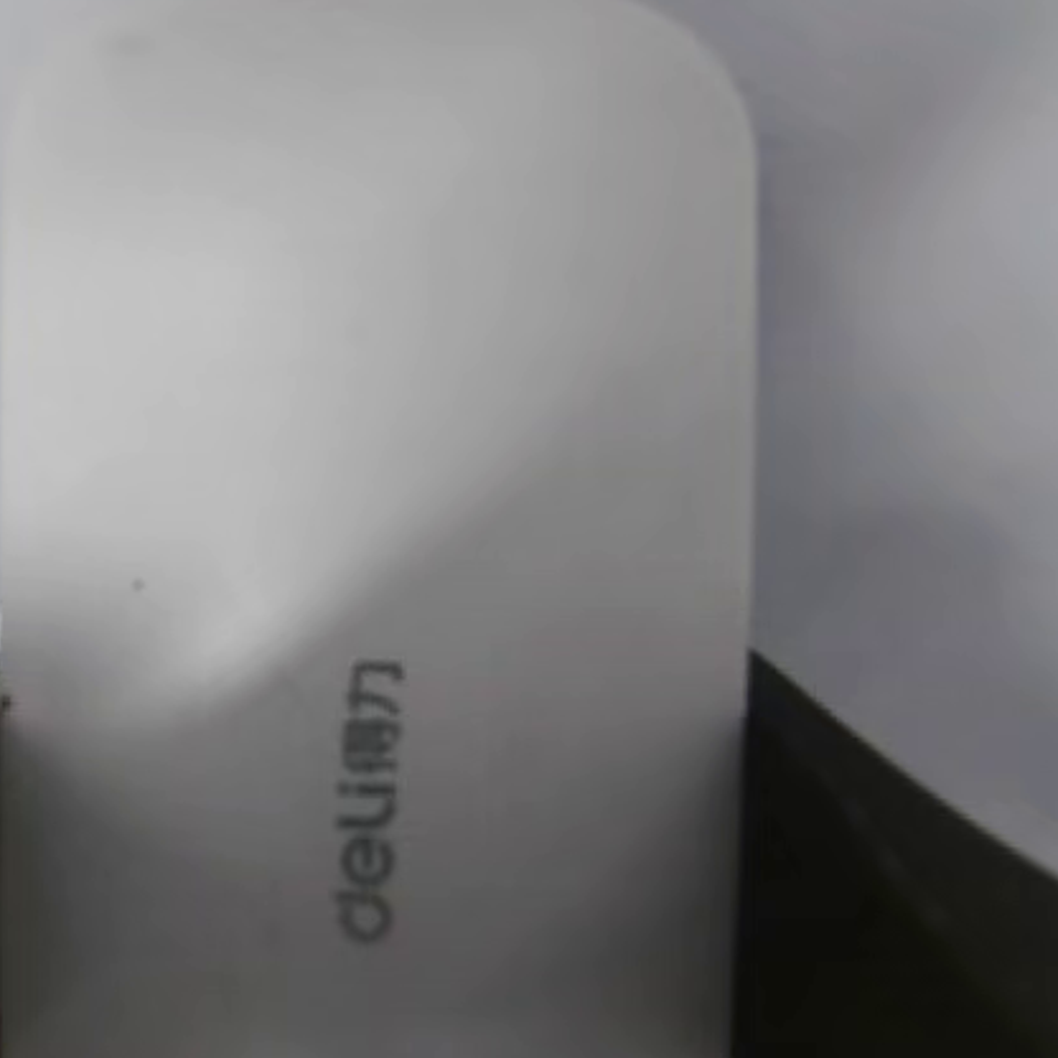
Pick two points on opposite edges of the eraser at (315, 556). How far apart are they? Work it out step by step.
True size ≈ 6.2 cm
Opposite edges: (0, 552), (750, 562)
Apparent size = sqrt((750 - 0)^2 + (562 - 552)^2) = 750 px
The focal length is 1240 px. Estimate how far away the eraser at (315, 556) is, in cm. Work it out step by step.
Depth = focal length * true size / apparent size = 1240 * 6.2 / 750 = 10.3 cm
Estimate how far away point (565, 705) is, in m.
0.104
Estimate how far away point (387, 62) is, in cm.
10.3
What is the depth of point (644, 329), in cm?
10.4
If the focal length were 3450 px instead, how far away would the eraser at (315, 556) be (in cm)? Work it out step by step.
Depth = focal length * true size / apparent size = 3450 * 6.2 / 750 = 28.5 cm
